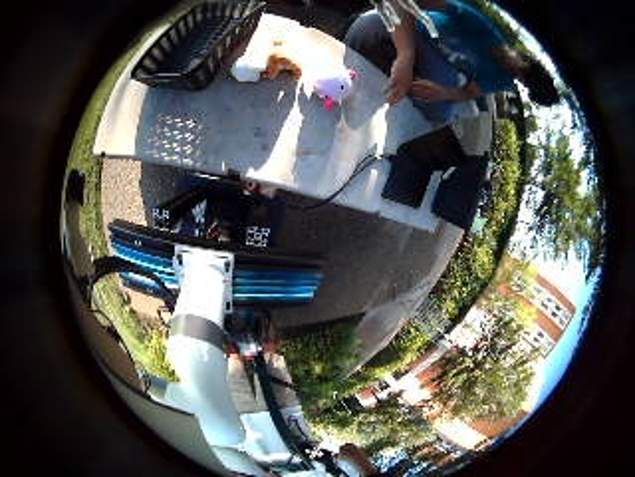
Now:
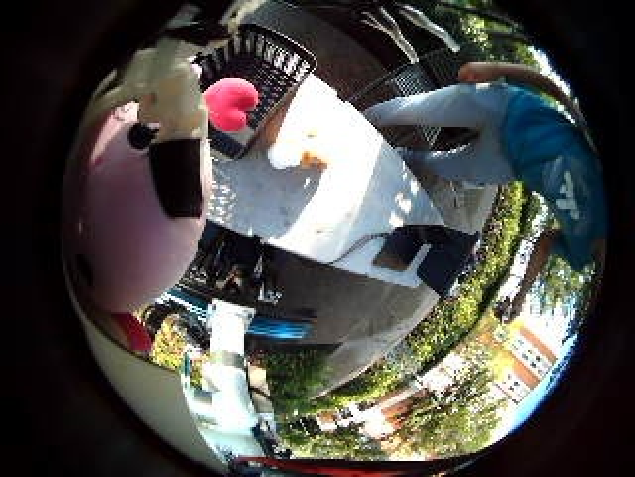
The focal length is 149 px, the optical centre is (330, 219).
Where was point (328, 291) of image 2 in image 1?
[340, 254]
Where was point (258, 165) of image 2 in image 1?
[225, 88]
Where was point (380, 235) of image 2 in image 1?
[382, 156]
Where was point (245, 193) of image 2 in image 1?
[212, 122]
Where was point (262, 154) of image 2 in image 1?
[227, 78]
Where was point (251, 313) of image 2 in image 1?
[228, 259]
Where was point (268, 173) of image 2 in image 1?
[237, 94]
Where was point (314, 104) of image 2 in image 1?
[276, 30]
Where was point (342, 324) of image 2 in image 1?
[362, 291]
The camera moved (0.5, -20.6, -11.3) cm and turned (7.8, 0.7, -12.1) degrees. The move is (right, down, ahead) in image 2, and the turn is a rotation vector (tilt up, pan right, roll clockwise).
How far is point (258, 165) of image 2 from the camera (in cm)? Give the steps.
In image 1: (225, 88)
Lens distortion: too large to triangulate
Depth by eye ≈ 42.5 cm
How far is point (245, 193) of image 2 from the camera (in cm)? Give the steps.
In image 1: (212, 122)
Lens distortion: too large to triangulate
Depth by eye ≈ 43.9 cm
